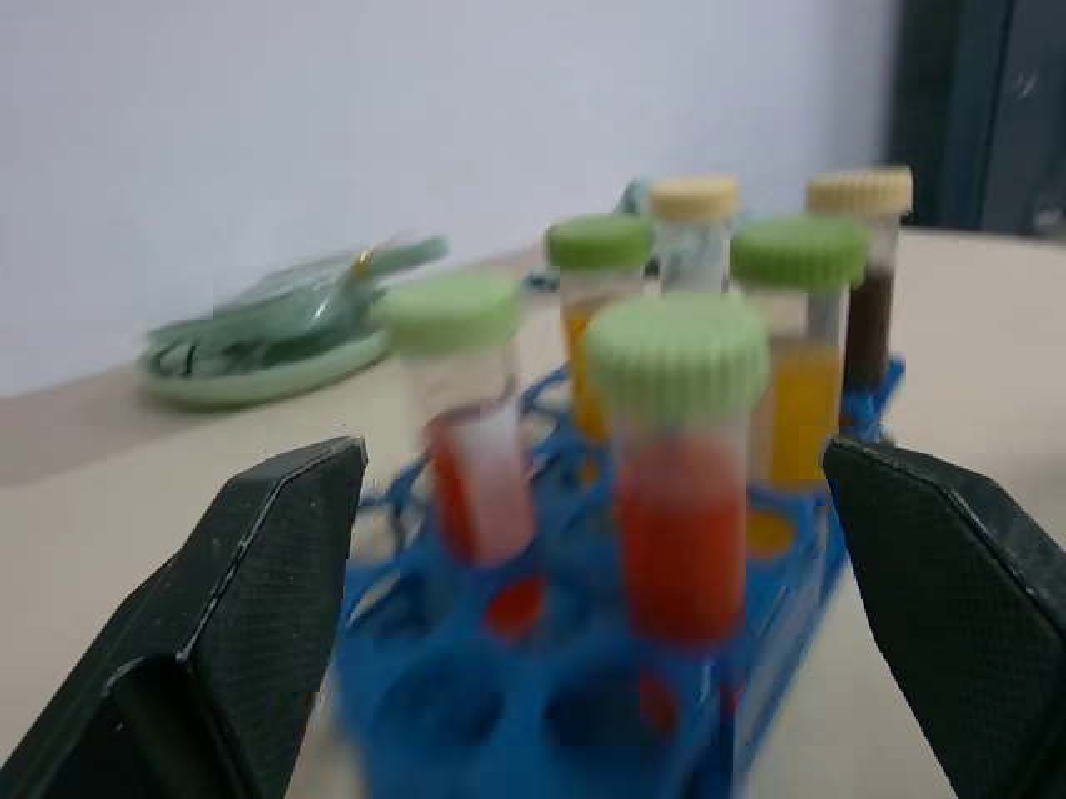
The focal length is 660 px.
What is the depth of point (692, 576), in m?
0.136
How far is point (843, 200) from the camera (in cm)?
21.9
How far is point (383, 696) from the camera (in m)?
0.144
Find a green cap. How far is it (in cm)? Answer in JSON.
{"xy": [678, 357], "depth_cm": 11.5}
